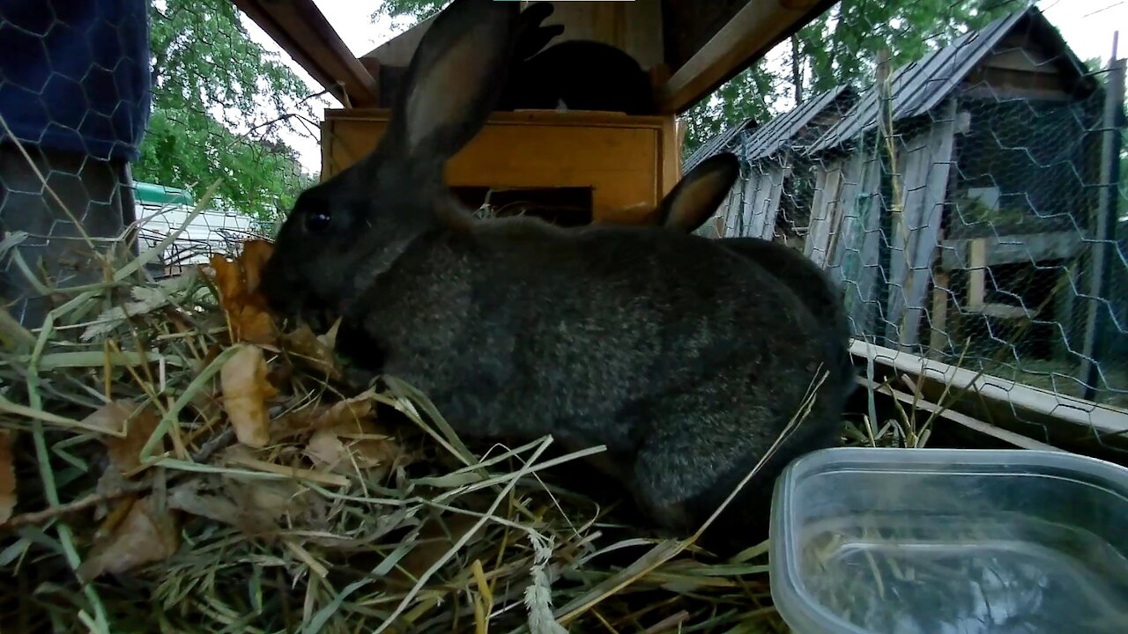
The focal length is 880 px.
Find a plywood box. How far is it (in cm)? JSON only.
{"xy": [542, 156], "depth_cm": 106.2}
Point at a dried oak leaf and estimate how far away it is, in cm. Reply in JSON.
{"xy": [245, 293], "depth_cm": 67.8}
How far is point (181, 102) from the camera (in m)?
1.007
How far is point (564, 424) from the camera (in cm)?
66.6
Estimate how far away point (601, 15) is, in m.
1.346
